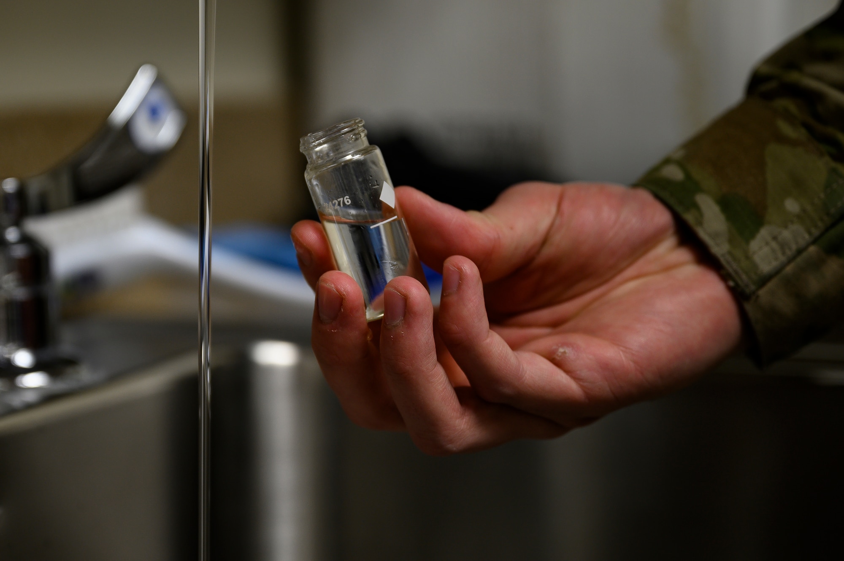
gripper opening for the faucet handle located at (111, 150) (m) ... 0.023
grip width for the clear glass vial located at (359, 210) (m) ... 0.023
length of the clear glass vial located at (359, 210) (m) ... 0.059
